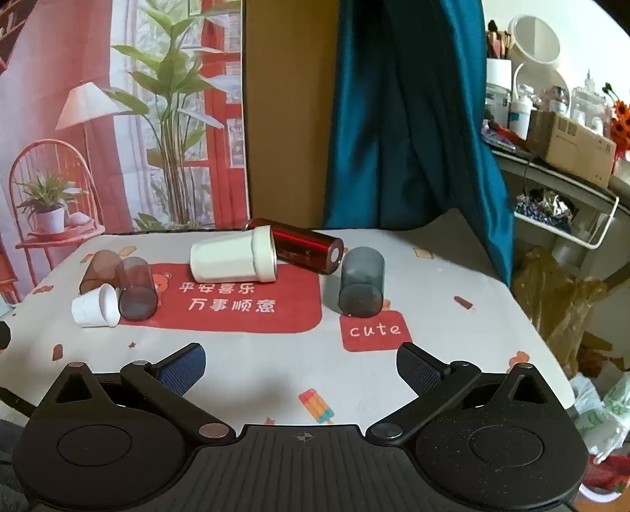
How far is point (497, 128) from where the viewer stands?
51.3 centimetres

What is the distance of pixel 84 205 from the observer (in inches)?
29.32

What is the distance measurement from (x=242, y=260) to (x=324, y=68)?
0.45 meters

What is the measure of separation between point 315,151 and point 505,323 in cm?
52.5

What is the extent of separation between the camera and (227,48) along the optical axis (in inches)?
23.66

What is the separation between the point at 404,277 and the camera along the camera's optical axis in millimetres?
494

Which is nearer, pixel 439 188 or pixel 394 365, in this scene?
pixel 394 365

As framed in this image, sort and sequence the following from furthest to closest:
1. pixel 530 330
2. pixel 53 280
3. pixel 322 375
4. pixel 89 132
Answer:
1. pixel 89 132
2. pixel 53 280
3. pixel 530 330
4. pixel 322 375

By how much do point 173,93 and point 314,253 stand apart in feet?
2.02

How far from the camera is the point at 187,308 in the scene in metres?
0.43

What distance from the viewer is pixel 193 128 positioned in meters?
0.71

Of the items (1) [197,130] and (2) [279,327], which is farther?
(1) [197,130]

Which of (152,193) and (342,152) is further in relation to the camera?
(152,193)

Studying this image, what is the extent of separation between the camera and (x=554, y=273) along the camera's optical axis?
0.63 metres

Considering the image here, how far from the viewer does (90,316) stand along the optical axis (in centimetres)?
34.9

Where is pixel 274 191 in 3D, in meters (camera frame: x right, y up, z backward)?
(-0.076, 0.226, -0.775)

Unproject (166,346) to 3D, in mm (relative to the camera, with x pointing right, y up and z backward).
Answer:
(-183, -97, -358)

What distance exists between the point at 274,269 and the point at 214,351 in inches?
6.20

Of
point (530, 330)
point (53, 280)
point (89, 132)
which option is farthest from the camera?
point (89, 132)

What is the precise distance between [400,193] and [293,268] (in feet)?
0.95

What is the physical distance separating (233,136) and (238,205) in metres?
0.21

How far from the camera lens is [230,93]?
680 millimetres

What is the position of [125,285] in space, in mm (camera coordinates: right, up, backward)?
(-256, -16, -369)
